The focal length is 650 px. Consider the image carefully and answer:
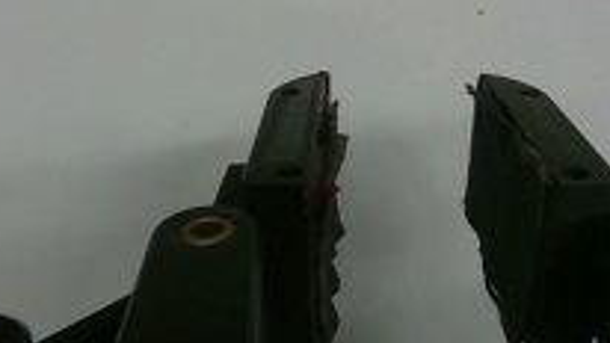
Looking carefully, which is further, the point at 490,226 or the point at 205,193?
the point at 205,193

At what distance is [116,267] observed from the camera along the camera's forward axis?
0.136m

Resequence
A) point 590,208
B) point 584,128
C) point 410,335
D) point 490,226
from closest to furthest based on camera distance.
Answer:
1. point 590,208
2. point 490,226
3. point 410,335
4. point 584,128

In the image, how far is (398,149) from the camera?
5.94 inches

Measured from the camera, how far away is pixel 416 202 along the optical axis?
14.5 centimetres

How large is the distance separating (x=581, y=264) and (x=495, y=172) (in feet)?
0.066

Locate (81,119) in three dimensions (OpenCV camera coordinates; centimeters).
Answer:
(-5.1, -1.2, 15.0)

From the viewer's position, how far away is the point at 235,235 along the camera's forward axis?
0.239 feet

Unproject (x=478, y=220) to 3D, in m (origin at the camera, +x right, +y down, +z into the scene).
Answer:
(0.027, 0.007, 0.099)

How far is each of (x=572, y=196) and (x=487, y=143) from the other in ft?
0.079

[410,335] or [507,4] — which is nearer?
[410,335]

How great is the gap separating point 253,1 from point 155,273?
115 millimetres

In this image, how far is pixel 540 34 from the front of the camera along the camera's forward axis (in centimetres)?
16.8

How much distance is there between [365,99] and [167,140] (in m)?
0.048

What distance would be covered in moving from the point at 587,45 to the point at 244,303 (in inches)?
5.55

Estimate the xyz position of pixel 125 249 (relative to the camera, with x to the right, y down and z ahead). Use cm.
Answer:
(-3.7, 1.6, 13.7)

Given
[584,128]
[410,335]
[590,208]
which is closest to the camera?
[590,208]

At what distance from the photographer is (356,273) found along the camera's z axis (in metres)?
0.137

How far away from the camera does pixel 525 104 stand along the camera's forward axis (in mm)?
91

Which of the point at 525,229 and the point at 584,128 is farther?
the point at 584,128

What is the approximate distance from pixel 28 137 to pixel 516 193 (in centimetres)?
11.1

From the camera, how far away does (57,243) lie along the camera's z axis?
0.137m

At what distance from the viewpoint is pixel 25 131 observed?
0.486ft
